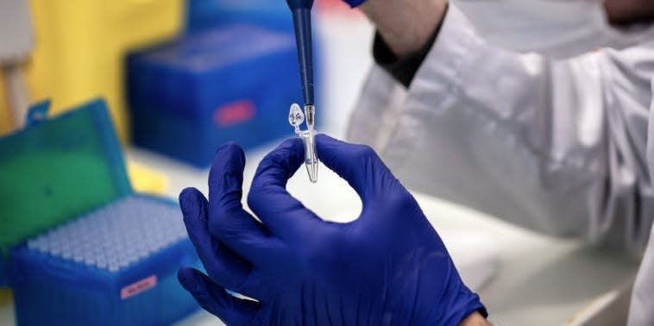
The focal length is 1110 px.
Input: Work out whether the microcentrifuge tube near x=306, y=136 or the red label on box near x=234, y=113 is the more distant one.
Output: Looks like the red label on box.
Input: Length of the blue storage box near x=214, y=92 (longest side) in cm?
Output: It's 12.8 cm long.
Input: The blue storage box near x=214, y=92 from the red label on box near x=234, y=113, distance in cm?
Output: It comes to 2.5 cm.
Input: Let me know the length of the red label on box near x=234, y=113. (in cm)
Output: Roughly 3.2 cm.
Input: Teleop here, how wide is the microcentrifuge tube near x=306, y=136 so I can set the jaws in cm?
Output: I'd say 0.8 cm.
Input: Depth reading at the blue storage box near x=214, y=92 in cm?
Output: The blue storage box near x=214, y=92 sits about 80.5 cm away.
